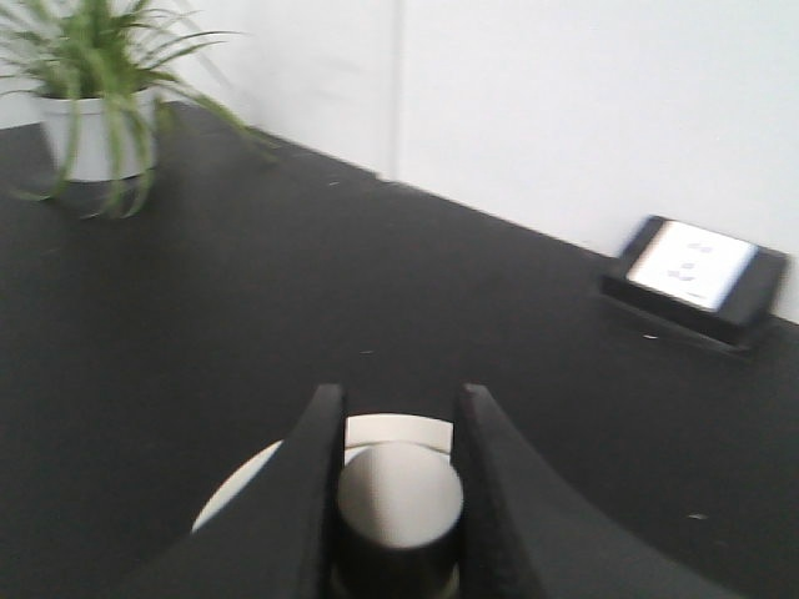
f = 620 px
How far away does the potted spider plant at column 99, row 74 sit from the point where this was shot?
87.2 cm

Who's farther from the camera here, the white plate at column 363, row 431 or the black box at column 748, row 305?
the black box

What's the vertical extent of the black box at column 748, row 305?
6.5 cm

